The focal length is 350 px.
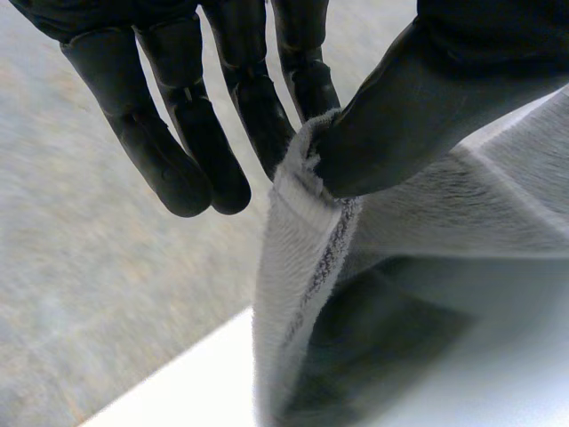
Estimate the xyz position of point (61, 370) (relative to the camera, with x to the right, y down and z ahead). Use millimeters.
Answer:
(-313, 216, 485)

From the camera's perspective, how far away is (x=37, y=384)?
1.561ft

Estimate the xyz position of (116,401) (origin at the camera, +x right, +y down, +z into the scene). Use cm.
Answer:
(-24.6, 27.0, 50.3)

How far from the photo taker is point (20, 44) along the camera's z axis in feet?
1.42

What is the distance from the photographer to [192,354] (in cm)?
52.2

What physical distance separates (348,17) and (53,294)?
63.1 cm

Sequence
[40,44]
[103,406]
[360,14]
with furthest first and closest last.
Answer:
[360,14], [103,406], [40,44]

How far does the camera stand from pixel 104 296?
496 millimetres

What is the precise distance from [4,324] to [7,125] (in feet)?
0.85

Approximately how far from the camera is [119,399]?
1.650ft

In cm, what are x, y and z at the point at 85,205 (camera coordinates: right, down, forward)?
(-27.6, -1.6, 47.9)

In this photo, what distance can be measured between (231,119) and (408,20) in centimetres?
38.8

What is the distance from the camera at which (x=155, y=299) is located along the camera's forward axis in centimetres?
52.1

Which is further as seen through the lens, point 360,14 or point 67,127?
point 360,14

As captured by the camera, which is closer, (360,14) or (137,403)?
(137,403)

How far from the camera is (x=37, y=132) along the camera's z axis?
0.45 m

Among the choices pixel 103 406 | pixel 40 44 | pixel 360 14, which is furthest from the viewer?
pixel 360 14

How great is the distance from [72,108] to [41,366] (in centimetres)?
35.5

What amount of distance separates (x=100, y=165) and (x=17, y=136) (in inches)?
3.95

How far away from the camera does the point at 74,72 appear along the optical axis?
0.46 m

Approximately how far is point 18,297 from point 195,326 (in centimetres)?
23.9

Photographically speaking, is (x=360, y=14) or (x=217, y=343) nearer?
(x=217, y=343)

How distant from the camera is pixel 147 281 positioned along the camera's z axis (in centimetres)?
51.6
